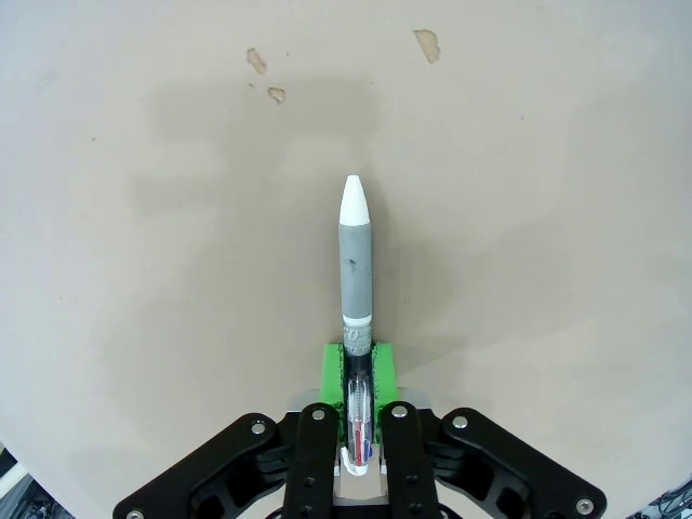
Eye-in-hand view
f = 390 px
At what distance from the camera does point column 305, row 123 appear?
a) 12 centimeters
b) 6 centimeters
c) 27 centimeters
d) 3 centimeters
a
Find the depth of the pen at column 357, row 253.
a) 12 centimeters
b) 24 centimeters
a
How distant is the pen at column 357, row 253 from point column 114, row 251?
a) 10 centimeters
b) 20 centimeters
a
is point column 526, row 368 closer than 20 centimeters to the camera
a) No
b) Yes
b
